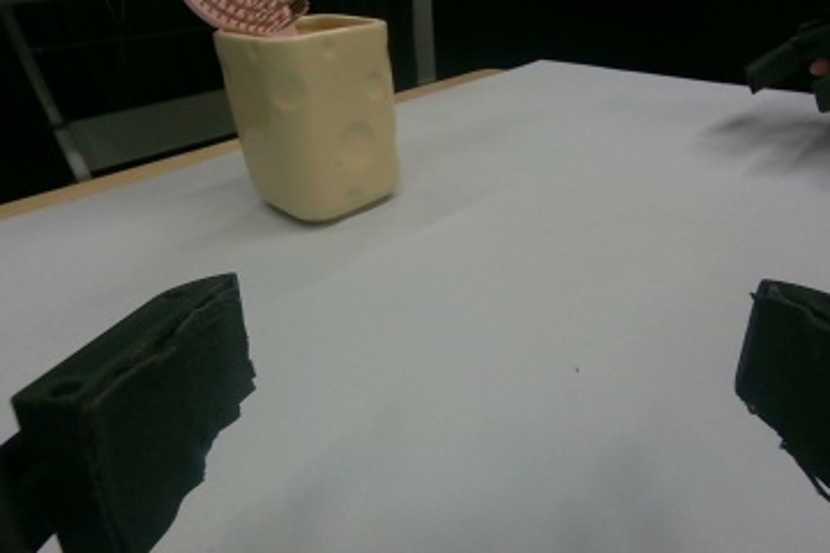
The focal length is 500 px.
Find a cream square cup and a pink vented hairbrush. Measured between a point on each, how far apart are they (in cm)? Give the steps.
Cream square cup: at (307, 81), depth ≈ 27.2 cm
Pink vented hairbrush: at (250, 24), depth ≈ 29.4 cm
Difference in the image plane ≈ 5.9 cm
Depth difference = 29.4 - 27.2 = 2.2 cm
Total distance = √(difference in the image plane² + depth difference²) = √(5.9² + 2.2²) = 6.3 cm
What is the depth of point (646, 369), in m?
0.206
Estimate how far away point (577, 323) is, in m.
0.233
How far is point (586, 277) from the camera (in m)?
0.264
